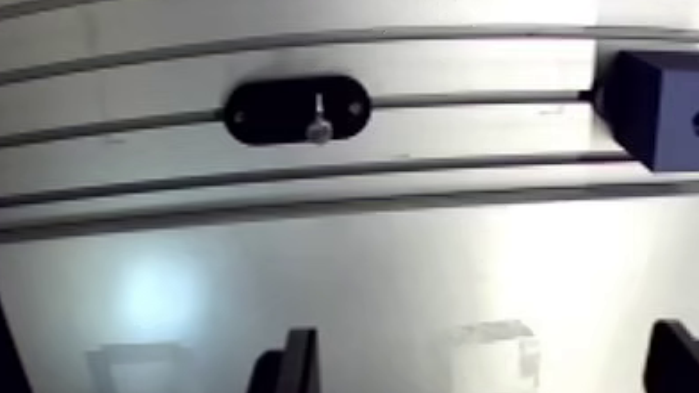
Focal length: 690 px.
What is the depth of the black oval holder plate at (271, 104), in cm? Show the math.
True size ~ 10.3 cm
Opposite edges: (223, 116), (369, 105)
Size in pixels = sqrt((369 - 223)**2 + (116 - 105)**2) = 146 px
Depth = focal length * true size / size in pixels = 690 * 10.3 / 146 = 48.7 cm
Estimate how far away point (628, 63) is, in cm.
45.4
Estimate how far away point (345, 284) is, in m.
0.54
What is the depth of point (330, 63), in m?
0.47
